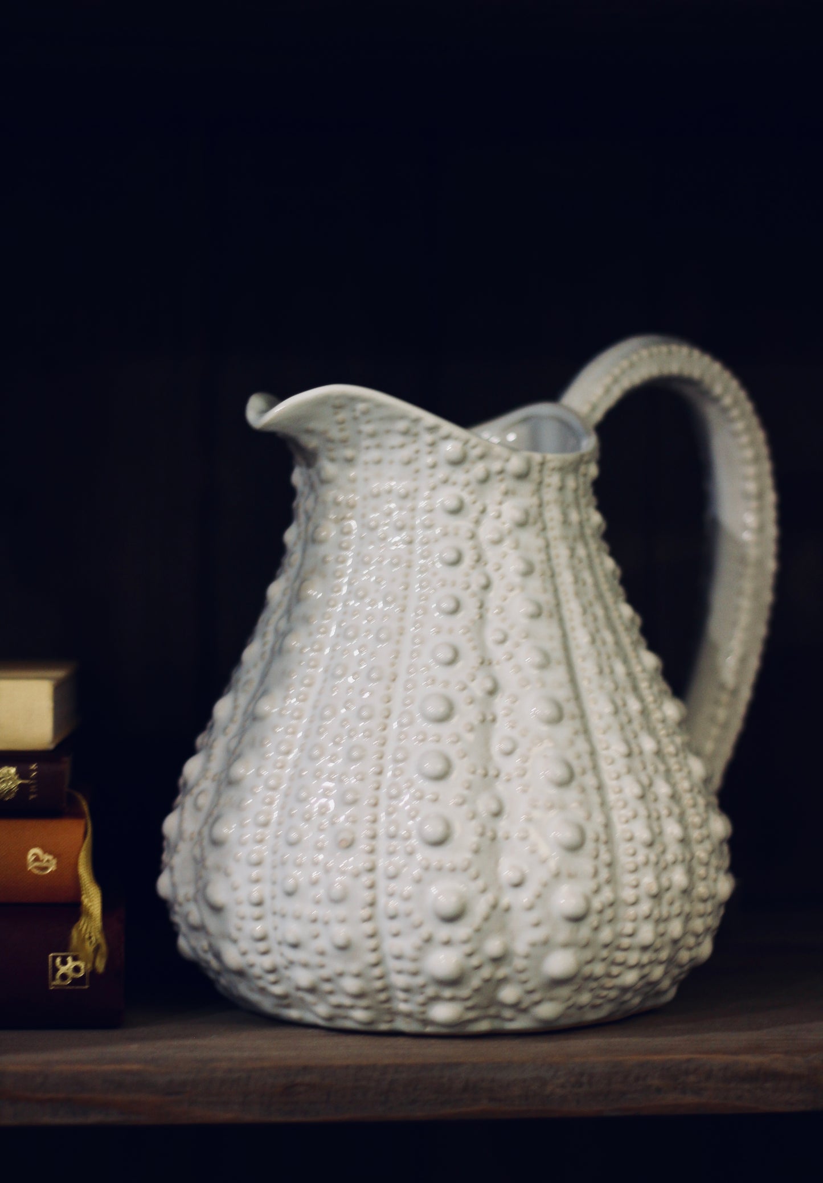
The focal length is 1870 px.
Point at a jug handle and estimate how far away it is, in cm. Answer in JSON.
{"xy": [727, 524], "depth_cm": 77.4}
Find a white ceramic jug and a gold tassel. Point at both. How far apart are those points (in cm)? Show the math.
White ceramic jug: at (471, 725), depth ≈ 65.1 cm
Gold tassel: at (90, 905), depth ≈ 66.9 cm
Gap in the image plane ≈ 15.0 cm
Depth gap = 66.9 - 65.1 = 1.8 cm
Distance = √(gap in the image plane² + depth gap²) = √(15.0² + 1.8²) = 15.1 cm
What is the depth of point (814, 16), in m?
0.71
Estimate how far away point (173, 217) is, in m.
0.87
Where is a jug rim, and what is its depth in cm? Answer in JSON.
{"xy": [301, 401], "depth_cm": 66.7}
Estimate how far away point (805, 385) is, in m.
0.91
